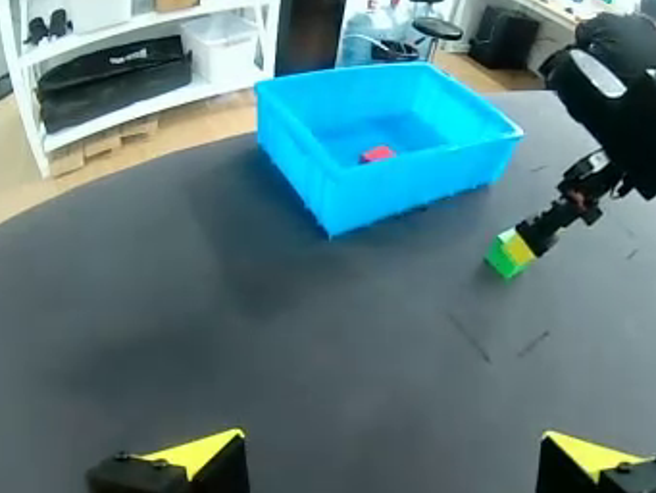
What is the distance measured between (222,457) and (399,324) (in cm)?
21.4

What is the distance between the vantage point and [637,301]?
32.7cm

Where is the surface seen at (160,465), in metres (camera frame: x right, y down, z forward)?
(-0.040, 0.047, 0.076)

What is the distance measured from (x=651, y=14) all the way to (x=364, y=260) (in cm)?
208.8

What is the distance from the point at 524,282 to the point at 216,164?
31.7cm

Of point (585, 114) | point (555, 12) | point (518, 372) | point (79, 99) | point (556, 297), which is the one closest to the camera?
point (585, 114)

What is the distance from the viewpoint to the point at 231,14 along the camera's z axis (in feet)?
5.644

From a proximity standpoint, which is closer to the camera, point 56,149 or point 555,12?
point 56,149

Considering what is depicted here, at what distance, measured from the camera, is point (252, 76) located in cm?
177.3

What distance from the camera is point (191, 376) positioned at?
0.250 metres

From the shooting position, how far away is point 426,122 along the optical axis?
0.484 metres

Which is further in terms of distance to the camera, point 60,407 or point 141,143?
point 141,143

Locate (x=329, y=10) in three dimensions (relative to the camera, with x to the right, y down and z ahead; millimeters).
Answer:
(-34, -1190, 1800)

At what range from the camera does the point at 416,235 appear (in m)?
0.352

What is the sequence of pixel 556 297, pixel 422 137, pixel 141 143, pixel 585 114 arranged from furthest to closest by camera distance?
1. pixel 141 143
2. pixel 422 137
3. pixel 556 297
4. pixel 585 114

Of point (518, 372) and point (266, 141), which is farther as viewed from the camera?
point (266, 141)

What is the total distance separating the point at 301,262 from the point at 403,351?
0.350 feet

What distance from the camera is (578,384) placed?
10.25 inches

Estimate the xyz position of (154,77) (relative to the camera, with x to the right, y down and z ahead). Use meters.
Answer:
(-0.771, -0.738, 1.548)

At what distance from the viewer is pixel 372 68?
1.387 feet

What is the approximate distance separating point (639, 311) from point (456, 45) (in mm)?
2776

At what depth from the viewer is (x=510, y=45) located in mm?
2441

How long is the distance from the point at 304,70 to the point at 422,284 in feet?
6.437
